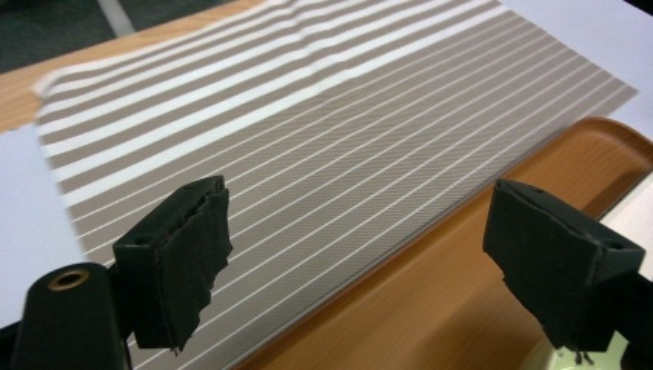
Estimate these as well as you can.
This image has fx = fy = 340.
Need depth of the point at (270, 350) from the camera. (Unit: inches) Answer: 6.7 inches
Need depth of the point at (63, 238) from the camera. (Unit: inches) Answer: 8.0 inches
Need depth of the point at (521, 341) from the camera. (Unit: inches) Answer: 7.3 inches
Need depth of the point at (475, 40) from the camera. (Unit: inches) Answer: 13.1 inches
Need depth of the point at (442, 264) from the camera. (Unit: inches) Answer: 8.1 inches
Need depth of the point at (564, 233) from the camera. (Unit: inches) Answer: 2.8 inches
